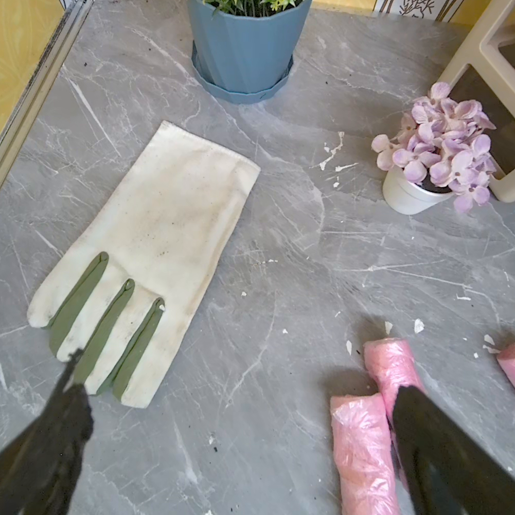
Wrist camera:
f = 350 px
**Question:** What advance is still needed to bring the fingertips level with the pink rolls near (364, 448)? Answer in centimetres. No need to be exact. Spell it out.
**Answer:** nine centimetres

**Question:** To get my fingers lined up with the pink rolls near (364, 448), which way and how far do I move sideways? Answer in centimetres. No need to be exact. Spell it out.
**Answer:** nine centimetres right

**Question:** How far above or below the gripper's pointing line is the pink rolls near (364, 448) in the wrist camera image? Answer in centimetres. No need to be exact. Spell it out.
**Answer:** eighteen centimetres down

